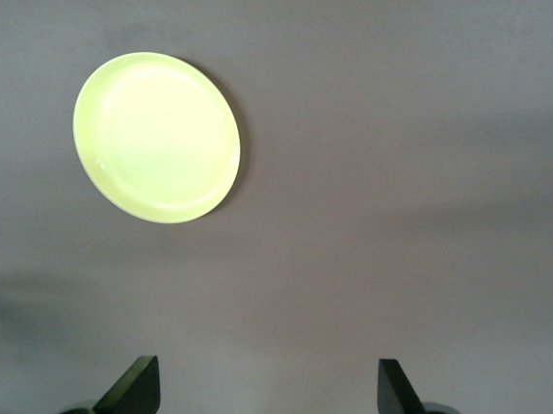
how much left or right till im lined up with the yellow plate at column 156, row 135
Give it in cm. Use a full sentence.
Lining my fingers up with the yellow plate at column 156, row 135 takes a sideways move of 14.5 cm left.
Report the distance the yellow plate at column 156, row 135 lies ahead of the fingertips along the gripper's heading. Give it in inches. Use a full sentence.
The axial distance from the jaws to the yellow plate at column 156, row 135 is 10.7 in.
